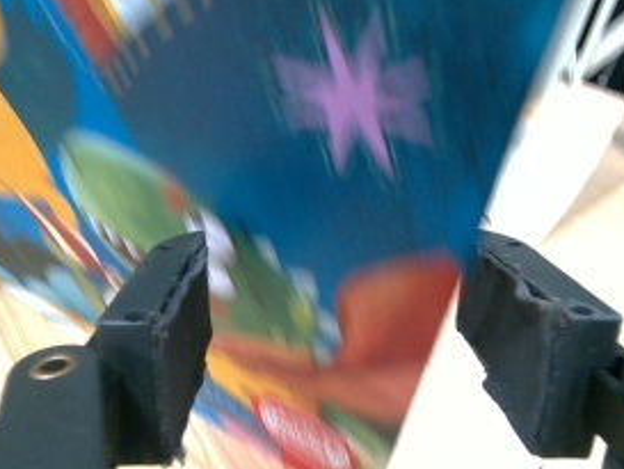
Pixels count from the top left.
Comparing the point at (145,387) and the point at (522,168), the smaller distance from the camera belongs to the point at (145,387).
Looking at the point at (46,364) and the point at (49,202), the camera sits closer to the point at (46,364).
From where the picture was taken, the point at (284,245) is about 11 centimetres away.
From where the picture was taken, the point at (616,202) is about 32 centimetres away.
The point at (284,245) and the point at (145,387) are 5 centimetres apart.
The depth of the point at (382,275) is 10 centimetres.
